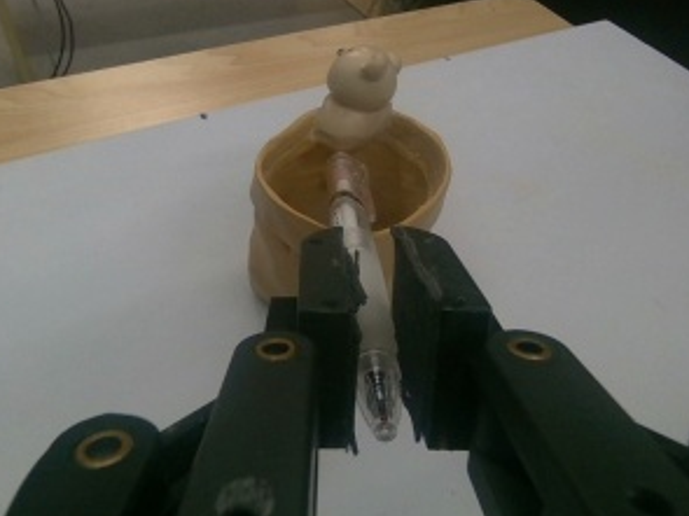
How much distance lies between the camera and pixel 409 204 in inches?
8.81

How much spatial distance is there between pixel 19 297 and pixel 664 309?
319 millimetres

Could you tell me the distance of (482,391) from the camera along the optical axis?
0.077 m

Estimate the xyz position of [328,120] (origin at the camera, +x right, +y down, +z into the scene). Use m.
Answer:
(-0.007, -0.054, 0.197)

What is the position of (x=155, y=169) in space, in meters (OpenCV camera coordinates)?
(-0.106, -0.050, 0.277)

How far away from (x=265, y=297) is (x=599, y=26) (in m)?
0.422

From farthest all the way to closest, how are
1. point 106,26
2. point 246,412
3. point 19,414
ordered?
point 106,26, point 19,414, point 246,412

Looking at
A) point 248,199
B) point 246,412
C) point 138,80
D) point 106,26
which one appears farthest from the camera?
point 106,26

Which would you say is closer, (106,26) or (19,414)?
(19,414)

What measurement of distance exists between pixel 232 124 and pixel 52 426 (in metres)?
0.197

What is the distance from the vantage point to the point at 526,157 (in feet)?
1.105

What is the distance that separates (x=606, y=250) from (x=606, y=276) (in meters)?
0.020

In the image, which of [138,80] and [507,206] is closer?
[507,206]

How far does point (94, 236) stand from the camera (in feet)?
0.795

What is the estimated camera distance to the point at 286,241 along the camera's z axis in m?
0.180

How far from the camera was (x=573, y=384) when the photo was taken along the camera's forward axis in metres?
0.068

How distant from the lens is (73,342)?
0.207 m

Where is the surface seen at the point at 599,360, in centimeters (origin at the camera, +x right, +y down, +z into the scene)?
(12.1, 4.9, 24.6)

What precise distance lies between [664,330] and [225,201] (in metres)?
0.237

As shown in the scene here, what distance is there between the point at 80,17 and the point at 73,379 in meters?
1.686

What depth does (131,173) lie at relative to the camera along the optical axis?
27.2 centimetres

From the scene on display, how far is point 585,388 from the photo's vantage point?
0.067m

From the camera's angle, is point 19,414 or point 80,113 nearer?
point 19,414
